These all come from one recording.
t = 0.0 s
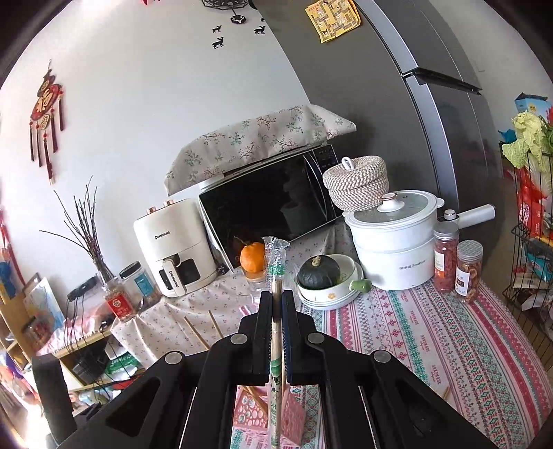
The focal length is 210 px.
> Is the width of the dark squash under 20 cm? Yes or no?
Yes
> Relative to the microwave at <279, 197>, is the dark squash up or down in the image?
Down
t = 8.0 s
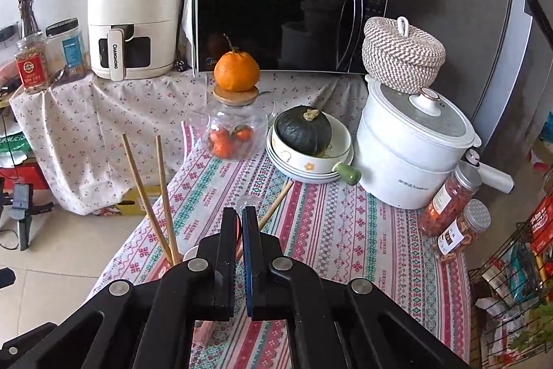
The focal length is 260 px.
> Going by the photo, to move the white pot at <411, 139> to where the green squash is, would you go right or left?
Left
